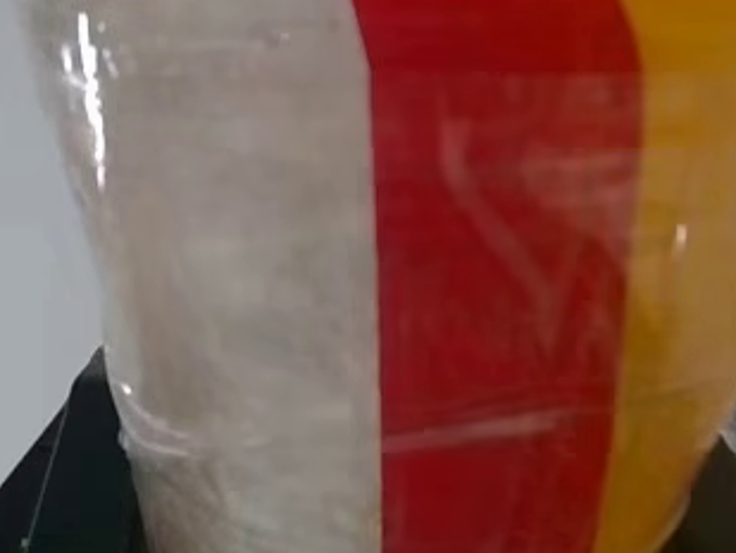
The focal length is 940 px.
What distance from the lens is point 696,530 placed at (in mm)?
66

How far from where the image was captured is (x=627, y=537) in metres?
0.066

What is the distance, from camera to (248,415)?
0.204ft

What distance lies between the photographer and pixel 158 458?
0.065 metres

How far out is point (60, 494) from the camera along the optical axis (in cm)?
6.5

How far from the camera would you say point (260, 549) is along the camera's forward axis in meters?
0.064

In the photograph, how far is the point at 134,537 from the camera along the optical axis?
0.064m
